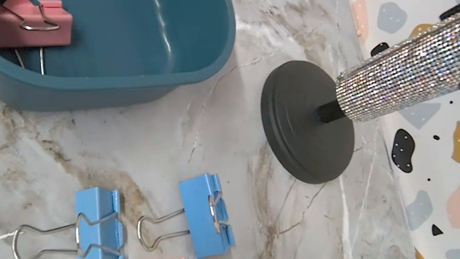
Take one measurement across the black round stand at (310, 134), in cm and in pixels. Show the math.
Actual size ≈ 10.8 cm
Opposite edges: (281, 65), (330, 180)
Apparent size = √((330 - 281)² + (180 - 65)²) = 125 px
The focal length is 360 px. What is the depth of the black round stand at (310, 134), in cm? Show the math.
Distance = focal length · actual size / apparent size = 360 · 10.8 / 125 = 31.1 cm
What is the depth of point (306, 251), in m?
0.31
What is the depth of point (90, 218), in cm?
20.4
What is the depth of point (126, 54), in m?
0.26
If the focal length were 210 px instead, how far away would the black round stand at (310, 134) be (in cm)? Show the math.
Distance = focal length · actual size / apparent size = 210 · 10.8 / 125 = 18.1 cm
